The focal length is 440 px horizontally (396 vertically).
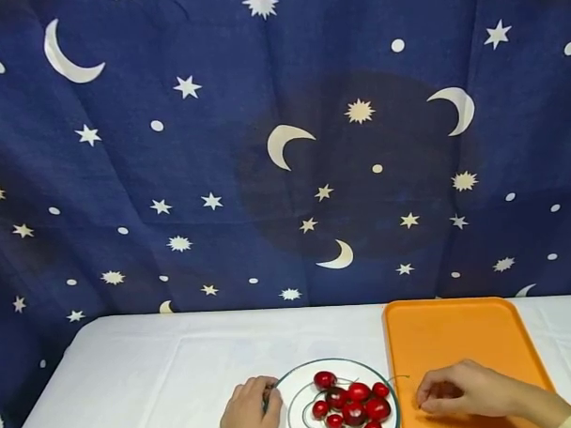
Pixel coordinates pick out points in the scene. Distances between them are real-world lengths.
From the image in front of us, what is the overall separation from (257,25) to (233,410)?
502mm

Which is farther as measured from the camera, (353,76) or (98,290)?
(98,290)

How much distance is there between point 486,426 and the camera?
526 millimetres

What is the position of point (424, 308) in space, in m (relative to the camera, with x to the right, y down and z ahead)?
(0.230, 0.175, 0.702)

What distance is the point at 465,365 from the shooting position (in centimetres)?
51.8

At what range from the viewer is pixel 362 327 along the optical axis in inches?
27.22

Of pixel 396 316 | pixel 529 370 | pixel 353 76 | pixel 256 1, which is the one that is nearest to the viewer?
pixel 256 1

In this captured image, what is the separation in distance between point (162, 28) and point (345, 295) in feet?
1.65

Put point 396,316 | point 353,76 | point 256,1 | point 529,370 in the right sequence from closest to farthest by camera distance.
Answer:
1. point 256,1
2. point 353,76
3. point 529,370
4. point 396,316

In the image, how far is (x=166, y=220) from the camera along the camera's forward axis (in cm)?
63.5

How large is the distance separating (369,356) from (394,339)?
53 millimetres

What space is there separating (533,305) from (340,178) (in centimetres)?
41.5

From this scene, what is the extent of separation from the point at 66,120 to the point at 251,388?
43.0 centimetres

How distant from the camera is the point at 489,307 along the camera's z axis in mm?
688

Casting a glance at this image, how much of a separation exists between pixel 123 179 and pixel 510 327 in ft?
2.01

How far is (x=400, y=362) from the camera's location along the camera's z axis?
0.61m

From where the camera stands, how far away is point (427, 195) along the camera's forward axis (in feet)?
1.94

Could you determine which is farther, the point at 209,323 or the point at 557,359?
the point at 209,323

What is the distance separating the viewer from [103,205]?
2.079 feet

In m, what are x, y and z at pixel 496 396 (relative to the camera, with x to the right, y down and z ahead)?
(0.235, 0.227, 0.457)

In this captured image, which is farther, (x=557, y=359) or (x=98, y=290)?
(x=98, y=290)

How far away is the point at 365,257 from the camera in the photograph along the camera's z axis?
68.4 cm

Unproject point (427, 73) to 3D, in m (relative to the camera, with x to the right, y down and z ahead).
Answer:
(0.161, -0.177, 0.496)
